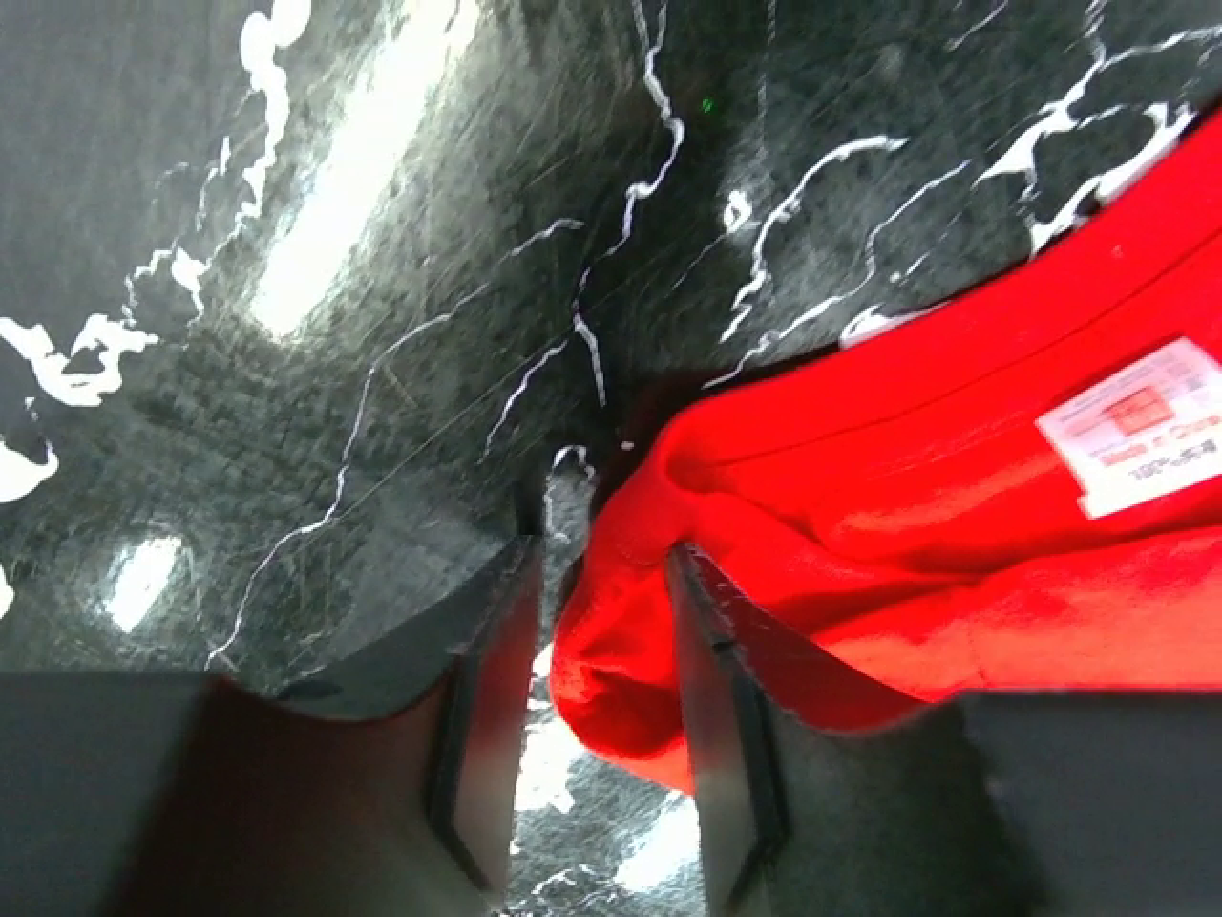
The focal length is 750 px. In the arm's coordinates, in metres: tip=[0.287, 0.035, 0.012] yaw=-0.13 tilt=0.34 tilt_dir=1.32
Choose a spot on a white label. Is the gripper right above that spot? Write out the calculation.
White label: at (1138, 438)
Spot straight below the gripper: (604, 562)
Offset right in the image ≈ 0.086 m
Offset up in the image ≈ 0.036 m
Image right, in the arm's axes = (cos(yaw), sin(yaw)) = (cos(-0.13), sin(-0.13)) = (0.992, -0.130)
Image up, in the arm's axes = (-sin(yaw), cos(yaw)) = (0.130, 0.992)
Move = offset right · image right + offset up · image up = 0.086 · (0.992, -0.130) + 0.036 · (0.130, 0.992) = (0.090, 0.025) m
New position = tip + move = (0.287, 0.035) + (0.090, 0.025) = (0.377, 0.060) m
Length of the move = √(0.090² + 0.025²) = 0.093 m
Lined up (within 0.02 m)? 0.093 ≥ 0.02, so no
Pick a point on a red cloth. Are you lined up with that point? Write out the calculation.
Red cloth: at (881, 491)
Spot straight below the gripper: (604, 562)
Offset right in the image ≈ 0.050 m
Offset up in the image ≈ 0.020 m
Image right, in the arm's axes = (cos(yaw), sin(yaw)) = (cos(-0.13), sin(-0.13)) = (0.992, -0.130)
Image up, in the arm's axes = (-sin(yaw), cos(yaw)) = (0.130, 0.992)
Move = offset right · image right + offset up · image up = 0.050 · (0.992, -0.130) + 0.020 · (0.130, 0.992) = (0.052, 0.013) m
New position = tip + move = (0.287, 0.035) + (0.052, 0.013) = (0.339, 0.048) m
Length of the move = √(0.052² + 0.013²) = 0.054 m
Lined up (within 0.02 m)? 0.054 ≥ 0.02, so no
